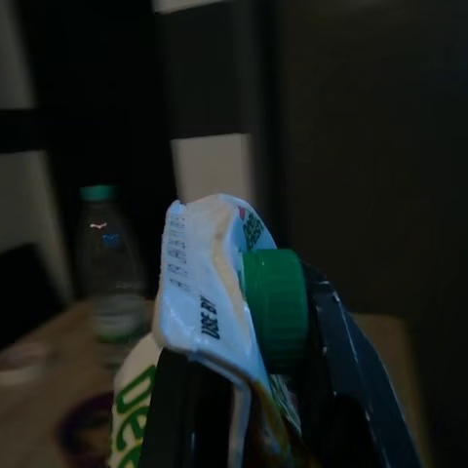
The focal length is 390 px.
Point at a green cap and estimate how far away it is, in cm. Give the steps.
Location: (273, 305)
Edges: (271, 250), (283, 372)
Size in the image = √((283 − 271)² + (372 − 250)²) = 123 px
Physical size ≈ 2.4 cm
Depth = focal length × physical size ÷ size in the image = 390 × 2.4 ÷ 123 = 7.6 cm
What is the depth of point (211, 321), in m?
0.066
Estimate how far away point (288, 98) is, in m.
0.838
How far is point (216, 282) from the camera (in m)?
0.072
